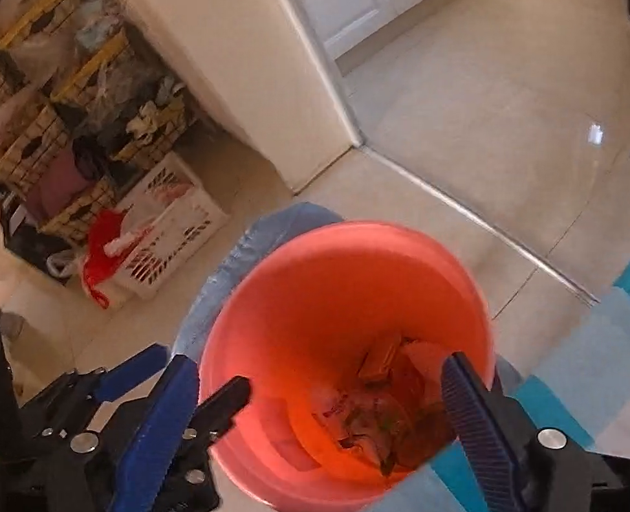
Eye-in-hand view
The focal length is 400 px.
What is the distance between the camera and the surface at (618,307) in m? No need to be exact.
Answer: 0.14 m
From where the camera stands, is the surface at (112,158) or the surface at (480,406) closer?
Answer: The surface at (480,406)
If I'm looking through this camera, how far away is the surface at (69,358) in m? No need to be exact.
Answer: 1.13 m
